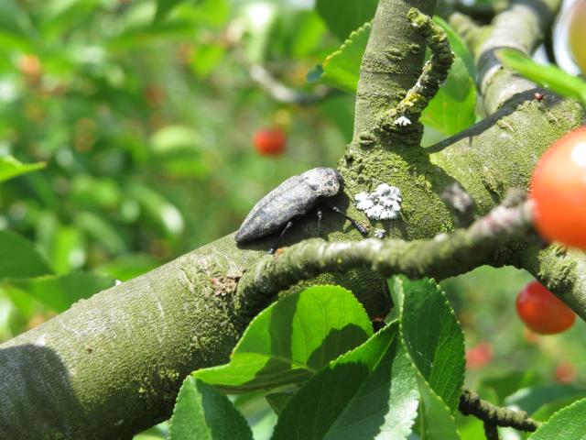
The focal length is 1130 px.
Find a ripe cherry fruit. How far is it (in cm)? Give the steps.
Pixel: (543, 310)
Endpoints: (519, 292), (569, 327)
Size in the image = sqrt((569 - 519)**2 + (327 - 292)**2) = 61 px
Real size ~ 1.8 cm
Distance from the camera = focal length * real size / size in the image = 1130 * 1.8 / 61 = 33.3 cm
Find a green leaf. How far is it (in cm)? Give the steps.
Pixel: (292, 341)
Endpoints: (206, 381), (360, 304)
Size in the image = sqrt((360 - 206)**2 + (381 - 304)**2) = 172 px
Real size ~ 4.0 cm
Distance from the camera = focal length * real size / size in the image = 1130 * 4.0 / 172 = 26.3 cm
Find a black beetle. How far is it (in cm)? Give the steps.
Pixel: (292, 204)
Endpoints: (236, 234), (342, 179)
Size in the image = sqrt((342 - 236)**2 + (234 - 179)**2) = 119 px
Real size ~ 2.9 cm
Distance from the camera = focal length * real size / size in the image = 1130 * 2.9 / 119 = 27.5 cm
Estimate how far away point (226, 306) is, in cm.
27.0
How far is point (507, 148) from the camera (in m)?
0.285
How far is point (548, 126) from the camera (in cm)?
28.8
